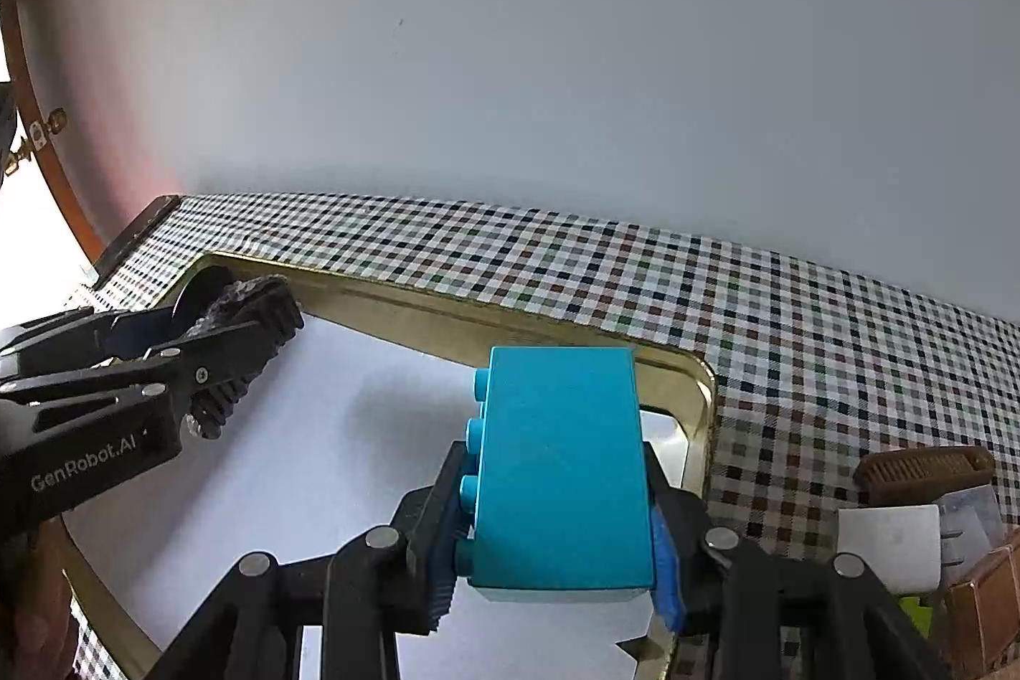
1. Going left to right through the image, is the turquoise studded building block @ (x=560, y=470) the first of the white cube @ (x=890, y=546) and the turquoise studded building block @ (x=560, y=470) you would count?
Yes.
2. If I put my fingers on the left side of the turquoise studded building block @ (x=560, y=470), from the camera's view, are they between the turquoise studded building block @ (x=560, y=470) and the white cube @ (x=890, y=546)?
No.
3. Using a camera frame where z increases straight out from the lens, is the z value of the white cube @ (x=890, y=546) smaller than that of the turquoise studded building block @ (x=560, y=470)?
No.
